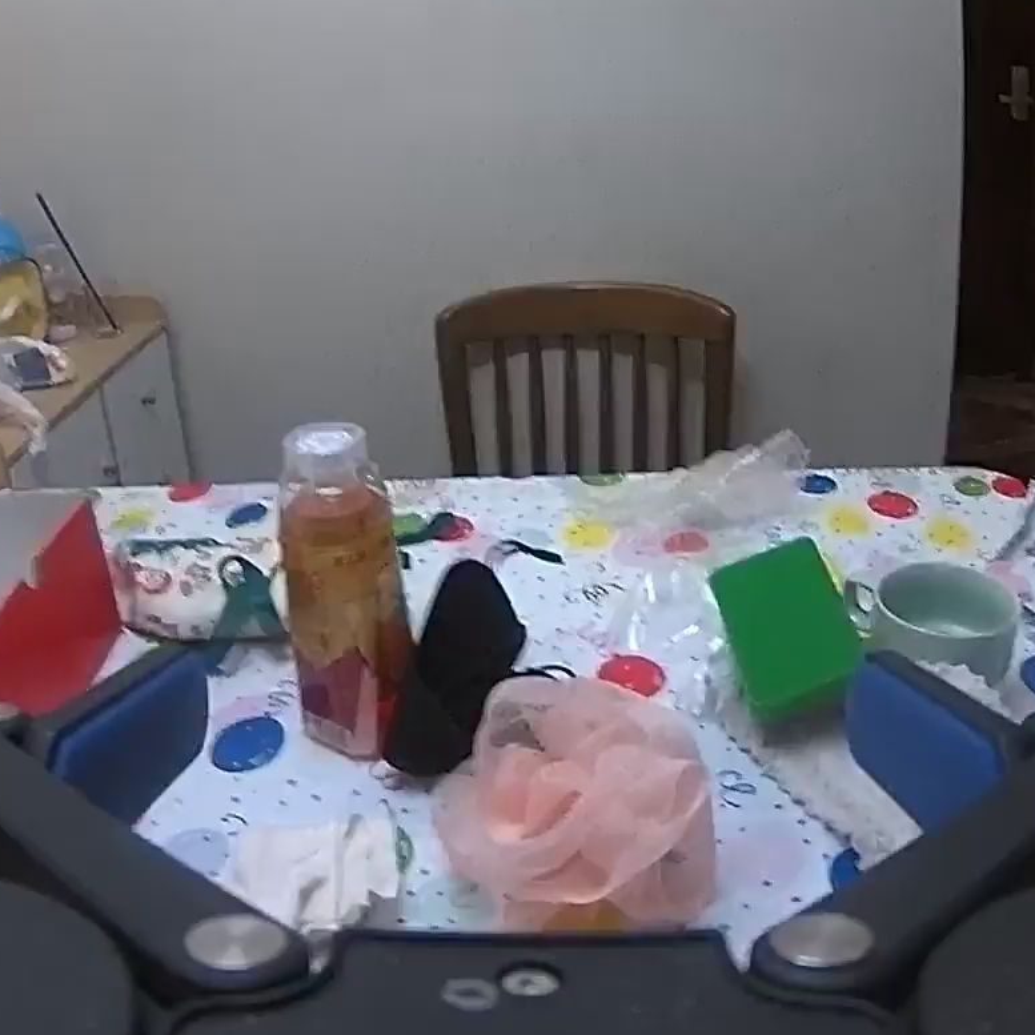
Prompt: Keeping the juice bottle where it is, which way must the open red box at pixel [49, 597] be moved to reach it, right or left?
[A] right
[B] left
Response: A

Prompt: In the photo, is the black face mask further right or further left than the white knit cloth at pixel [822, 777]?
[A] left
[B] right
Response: A

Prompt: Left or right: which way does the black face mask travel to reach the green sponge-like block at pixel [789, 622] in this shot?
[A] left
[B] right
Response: B

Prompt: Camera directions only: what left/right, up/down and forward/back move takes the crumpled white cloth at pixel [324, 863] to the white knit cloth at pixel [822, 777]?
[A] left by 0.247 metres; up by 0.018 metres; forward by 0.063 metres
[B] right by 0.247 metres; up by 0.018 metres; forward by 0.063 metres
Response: B

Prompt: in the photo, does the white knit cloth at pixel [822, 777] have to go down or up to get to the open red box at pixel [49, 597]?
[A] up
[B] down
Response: A

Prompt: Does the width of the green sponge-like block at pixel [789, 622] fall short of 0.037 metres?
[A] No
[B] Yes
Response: A

